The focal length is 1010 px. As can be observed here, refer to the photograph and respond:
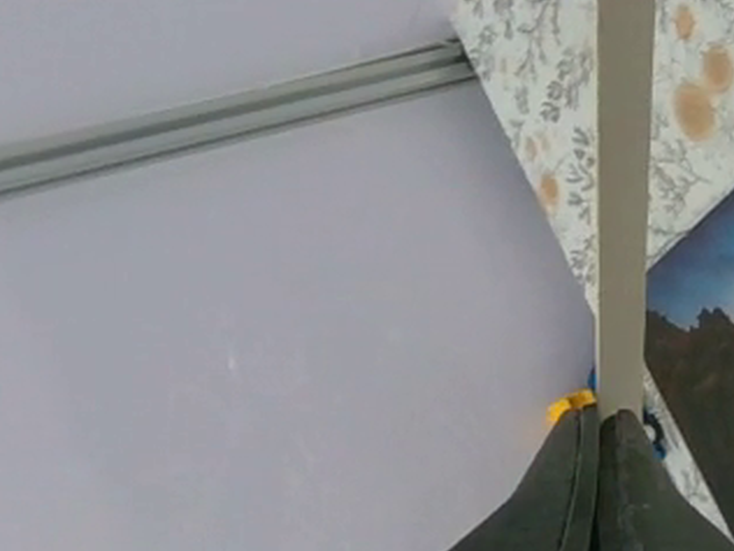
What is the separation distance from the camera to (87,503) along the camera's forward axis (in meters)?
0.766

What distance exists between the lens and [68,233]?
33.04 inches

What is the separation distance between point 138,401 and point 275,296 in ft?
0.426

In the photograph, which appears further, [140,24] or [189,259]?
[189,259]

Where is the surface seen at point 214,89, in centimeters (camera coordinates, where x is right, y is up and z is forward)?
(-11.6, 14.9, 86.4)

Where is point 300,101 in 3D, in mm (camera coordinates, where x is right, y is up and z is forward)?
(-51, 148, 899)

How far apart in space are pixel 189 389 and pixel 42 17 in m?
0.278

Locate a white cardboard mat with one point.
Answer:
(628, 91)

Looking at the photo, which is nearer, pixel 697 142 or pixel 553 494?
pixel 553 494

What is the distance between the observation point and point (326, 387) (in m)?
0.821

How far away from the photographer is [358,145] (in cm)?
90.8

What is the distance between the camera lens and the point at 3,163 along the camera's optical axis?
2.737 feet

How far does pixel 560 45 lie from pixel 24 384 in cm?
45.9

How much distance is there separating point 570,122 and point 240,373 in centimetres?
31.9

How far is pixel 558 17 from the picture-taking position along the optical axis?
0.733 metres

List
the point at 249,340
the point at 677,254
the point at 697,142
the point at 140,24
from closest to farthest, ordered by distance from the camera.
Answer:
the point at 697,142
the point at 677,254
the point at 140,24
the point at 249,340

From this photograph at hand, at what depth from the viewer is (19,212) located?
0.840 meters

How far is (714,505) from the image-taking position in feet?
2.390
